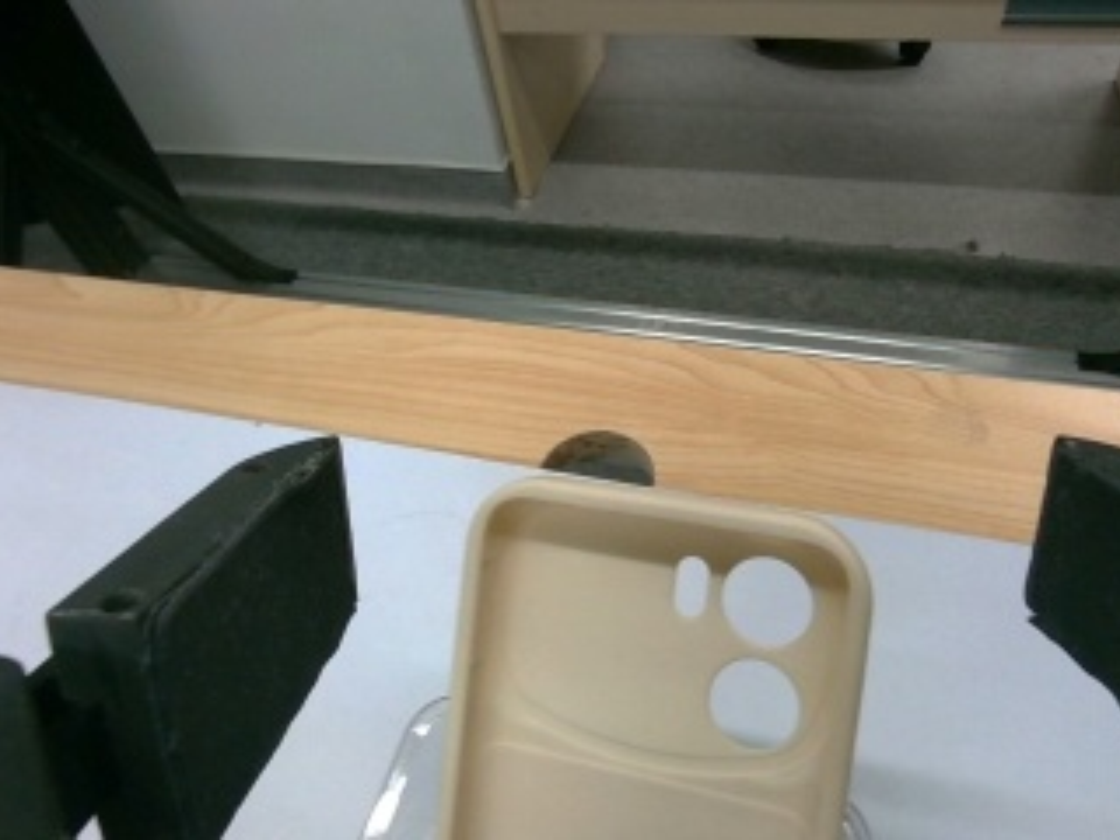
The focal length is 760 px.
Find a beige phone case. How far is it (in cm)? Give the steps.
Position in the image: (593, 754)
Edges: (459, 654), (860, 692)
Size in pixels = sqrt((860 - 459)**2 + (692 - 654)**2) = 403 px
Real size ~ 8.1 cm
Distance from the camera = focal length * real size / size in pixels = 760 * 8.1 / 403 = 15.3 cm
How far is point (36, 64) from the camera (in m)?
1.227
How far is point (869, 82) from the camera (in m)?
1.698
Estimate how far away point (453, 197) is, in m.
1.539
